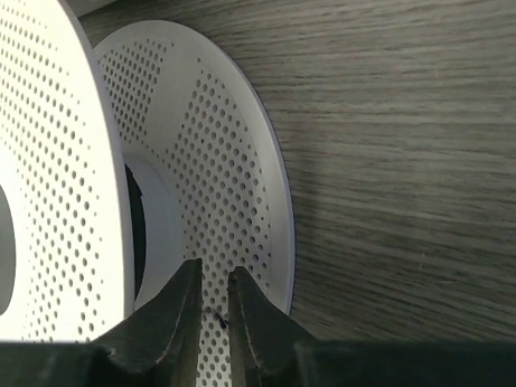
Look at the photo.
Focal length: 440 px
Input: Identify whether the spool seen at (88, 171) is left or right of the gripper in the image.
Output: left
